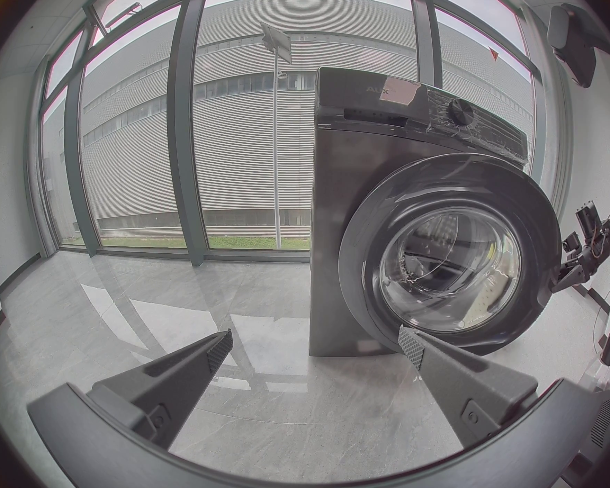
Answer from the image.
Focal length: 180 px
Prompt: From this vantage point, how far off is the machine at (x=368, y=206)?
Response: 31.4 centimetres

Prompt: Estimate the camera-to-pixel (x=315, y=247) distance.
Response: 39.6 centimetres

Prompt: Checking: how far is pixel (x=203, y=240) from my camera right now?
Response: 121.1 centimetres

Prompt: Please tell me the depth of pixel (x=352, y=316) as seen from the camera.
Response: 48.8 centimetres

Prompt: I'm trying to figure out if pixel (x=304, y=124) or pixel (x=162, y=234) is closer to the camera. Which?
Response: Pixel (x=304, y=124)

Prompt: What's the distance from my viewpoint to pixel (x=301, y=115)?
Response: 87.9 centimetres

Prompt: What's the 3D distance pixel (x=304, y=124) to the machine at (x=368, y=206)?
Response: 85.3 centimetres

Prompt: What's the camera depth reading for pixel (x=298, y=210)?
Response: 113.7 centimetres

